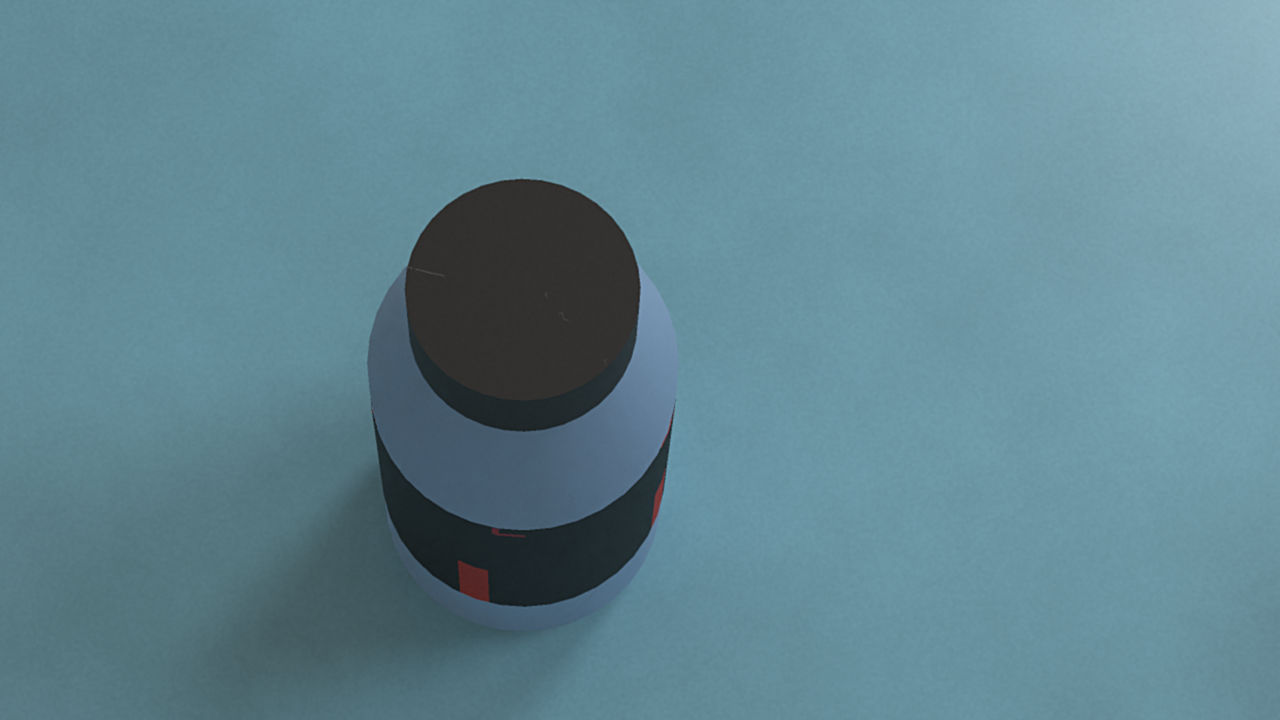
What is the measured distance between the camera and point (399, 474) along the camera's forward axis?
464 mm

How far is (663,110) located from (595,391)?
0.12 meters

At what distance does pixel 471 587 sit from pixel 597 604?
0.083ft

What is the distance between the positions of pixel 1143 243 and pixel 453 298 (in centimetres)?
14.9

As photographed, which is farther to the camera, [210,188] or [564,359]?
[210,188]

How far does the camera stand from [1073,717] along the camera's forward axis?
0.51 meters

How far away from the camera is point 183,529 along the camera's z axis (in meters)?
0.52

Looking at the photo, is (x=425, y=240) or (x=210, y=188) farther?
(x=210, y=188)

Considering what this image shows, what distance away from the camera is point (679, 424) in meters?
0.52

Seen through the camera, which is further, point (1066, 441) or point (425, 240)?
point (1066, 441)

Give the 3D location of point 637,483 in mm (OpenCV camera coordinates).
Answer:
(0, 17, 464)

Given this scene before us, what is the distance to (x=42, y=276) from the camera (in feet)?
1.74

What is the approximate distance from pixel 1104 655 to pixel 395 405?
0.13 meters

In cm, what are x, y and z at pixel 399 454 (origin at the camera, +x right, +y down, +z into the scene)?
(-3.2, 1.3, 45.4)

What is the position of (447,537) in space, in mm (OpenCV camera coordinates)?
(-27, 25, 473)

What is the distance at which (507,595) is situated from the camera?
0.49 metres

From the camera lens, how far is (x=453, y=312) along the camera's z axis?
0.43 metres

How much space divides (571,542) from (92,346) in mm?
97

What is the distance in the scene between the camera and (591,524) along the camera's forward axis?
0.47 meters

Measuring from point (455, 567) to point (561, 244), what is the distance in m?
0.07

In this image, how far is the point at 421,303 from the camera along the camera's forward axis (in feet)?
1.41
